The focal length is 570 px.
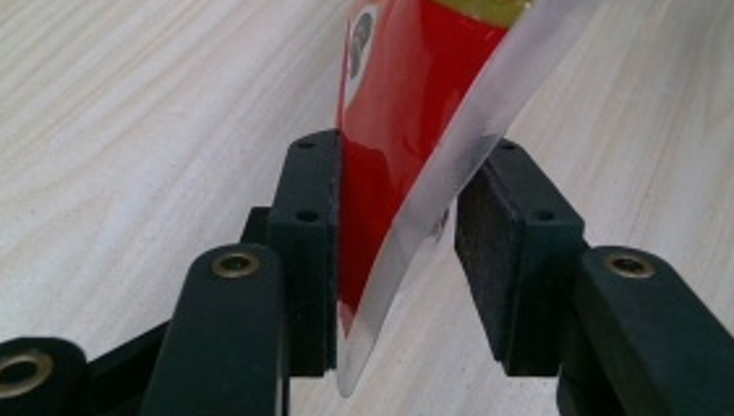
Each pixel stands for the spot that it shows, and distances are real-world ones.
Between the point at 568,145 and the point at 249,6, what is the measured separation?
0.141m

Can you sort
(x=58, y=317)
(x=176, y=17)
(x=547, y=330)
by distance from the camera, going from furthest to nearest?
(x=176, y=17)
(x=58, y=317)
(x=547, y=330)

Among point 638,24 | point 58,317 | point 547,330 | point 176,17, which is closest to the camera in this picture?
point 547,330

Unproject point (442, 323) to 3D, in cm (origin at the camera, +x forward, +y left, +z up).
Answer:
(18.4, -2.4, -3.7)

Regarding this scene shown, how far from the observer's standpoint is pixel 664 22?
259 mm

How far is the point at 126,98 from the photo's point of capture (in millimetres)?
205

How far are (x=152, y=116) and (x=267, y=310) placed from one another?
15.7 cm

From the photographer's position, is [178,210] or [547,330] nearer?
[547,330]

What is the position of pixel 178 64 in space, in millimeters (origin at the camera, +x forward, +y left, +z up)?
(214, 72, 55)

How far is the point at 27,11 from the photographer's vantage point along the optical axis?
216 mm

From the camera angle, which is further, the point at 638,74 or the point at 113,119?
the point at 638,74

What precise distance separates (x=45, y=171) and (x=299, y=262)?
14.6 cm

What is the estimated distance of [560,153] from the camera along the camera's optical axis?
0.718 ft

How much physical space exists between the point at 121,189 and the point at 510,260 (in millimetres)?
150

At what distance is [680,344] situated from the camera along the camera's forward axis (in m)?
0.062

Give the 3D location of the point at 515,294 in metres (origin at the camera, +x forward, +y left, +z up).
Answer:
(0.084, -0.022, -0.013)

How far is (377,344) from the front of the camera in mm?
179

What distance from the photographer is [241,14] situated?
0.228 m

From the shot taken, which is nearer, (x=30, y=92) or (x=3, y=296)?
(x=3, y=296)

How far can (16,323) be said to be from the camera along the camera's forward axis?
16.8 cm

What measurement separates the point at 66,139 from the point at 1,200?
0.093ft

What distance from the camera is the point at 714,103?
0.790ft

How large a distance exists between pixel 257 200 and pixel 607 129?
0.141m
